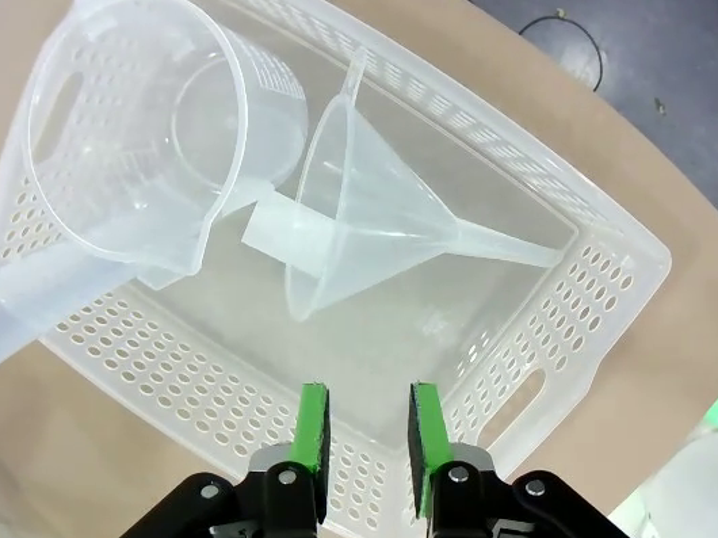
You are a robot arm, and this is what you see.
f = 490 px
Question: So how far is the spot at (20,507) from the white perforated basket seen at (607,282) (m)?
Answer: Approximately 0.555 metres.

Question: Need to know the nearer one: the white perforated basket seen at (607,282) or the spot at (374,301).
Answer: The white perforated basket seen at (607,282).

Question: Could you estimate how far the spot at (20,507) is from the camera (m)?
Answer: Approximately 0.382 metres.

